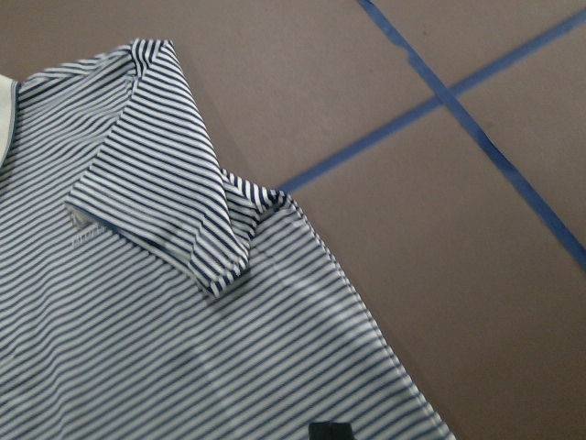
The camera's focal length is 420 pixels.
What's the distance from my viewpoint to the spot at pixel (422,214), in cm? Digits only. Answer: 29.5
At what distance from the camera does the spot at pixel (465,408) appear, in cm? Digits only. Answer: 24.9
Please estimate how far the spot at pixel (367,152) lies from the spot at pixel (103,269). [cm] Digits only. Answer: 21.4
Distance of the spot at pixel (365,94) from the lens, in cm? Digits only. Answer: 33.6
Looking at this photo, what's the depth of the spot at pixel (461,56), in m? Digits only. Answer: 0.334
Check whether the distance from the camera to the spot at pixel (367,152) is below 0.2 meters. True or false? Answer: False.
